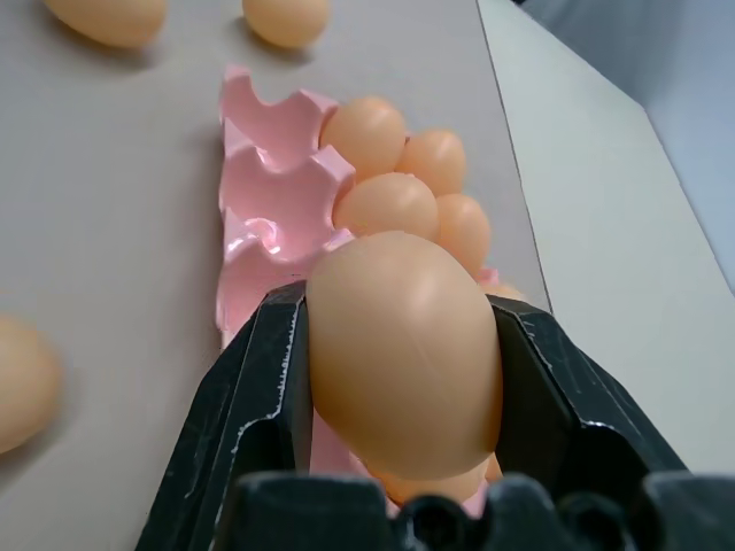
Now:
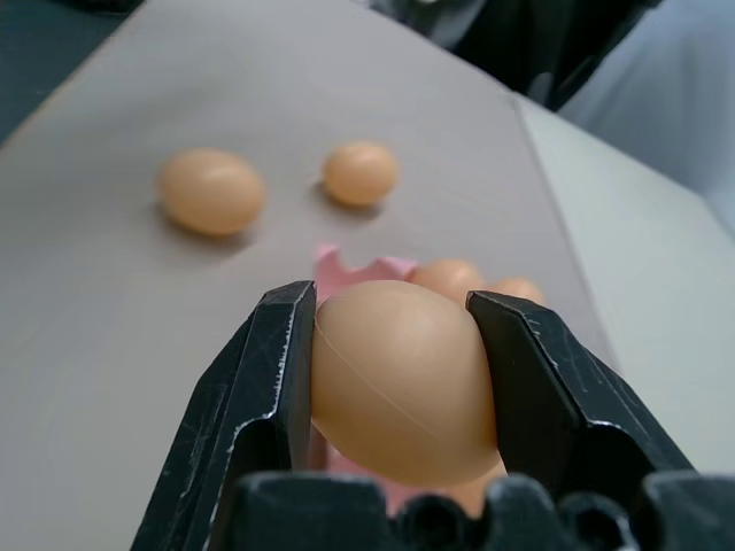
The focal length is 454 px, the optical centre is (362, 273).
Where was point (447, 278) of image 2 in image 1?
[368, 115]
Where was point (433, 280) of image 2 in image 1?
[353, 118]
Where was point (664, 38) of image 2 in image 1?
out of view
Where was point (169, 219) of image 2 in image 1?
[54, 21]
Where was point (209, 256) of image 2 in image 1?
[105, 69]
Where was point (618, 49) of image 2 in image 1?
out of view
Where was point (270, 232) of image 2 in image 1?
[179, 57]
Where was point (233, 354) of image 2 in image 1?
on the gripper
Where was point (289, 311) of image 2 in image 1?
on the gripper
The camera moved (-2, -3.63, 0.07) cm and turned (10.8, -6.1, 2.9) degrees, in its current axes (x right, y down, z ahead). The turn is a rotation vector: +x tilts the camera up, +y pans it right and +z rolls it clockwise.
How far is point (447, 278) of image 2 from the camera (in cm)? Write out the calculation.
Match in image 1: (368, 115)
Lens distortion: small
Corrected for the turn = (368, 115) rotated by (-10.8, 6.1, -2.9) degrees = (410, 204)
Shift in y = 204 − 278 = -74 px
Pixels from centre = 204 − 273 = -69 px
Depth = (focal length × move down − pixels from centre × move ahead) / shift = (454 × (-3.63) − (-69) × 0.07) / (-74) = (-1648.02 − (-4.83)) / (-74) = -1643.19 / (-74) = 22.2 cm
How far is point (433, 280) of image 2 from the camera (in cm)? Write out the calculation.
Match in image 1: (353, 118)
Lens distortion: small
Corrected for the turn = (353, 118) rotated by (-10.8, 6.1, -2.9) degrees = (395, 208)
Shift in y = 208 − 280 = -72 px
Pixels from centre = 208 − 273 = -65 px
Depth = (focal length × move down − pixels from centre × move ahead) / shift = (454 × (-3.63) − (-65) × 0.07) / (-72) = (-1648.02 − (-4.55)) / (-72) = -1643.47 / (-72) = 22.8 cm
